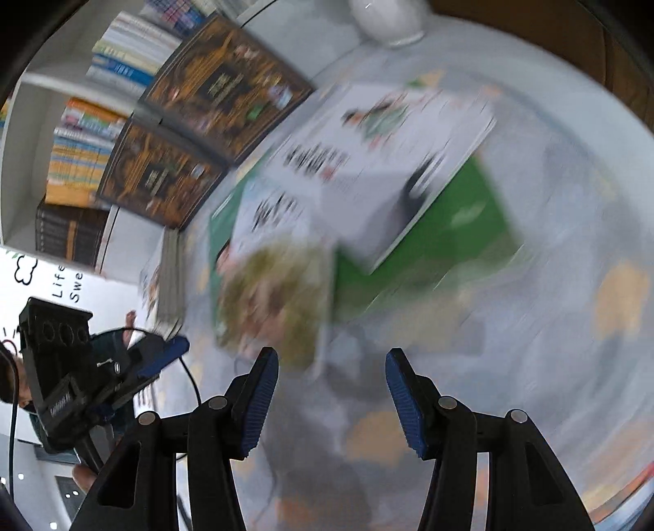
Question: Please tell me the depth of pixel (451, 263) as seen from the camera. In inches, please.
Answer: 5.3

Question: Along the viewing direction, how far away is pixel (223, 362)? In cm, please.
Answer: 26.5

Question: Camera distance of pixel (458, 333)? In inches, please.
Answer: 5.1

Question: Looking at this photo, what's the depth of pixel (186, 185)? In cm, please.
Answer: 39.3

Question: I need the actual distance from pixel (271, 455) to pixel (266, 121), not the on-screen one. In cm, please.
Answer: 44.2

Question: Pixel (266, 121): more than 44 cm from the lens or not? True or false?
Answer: false

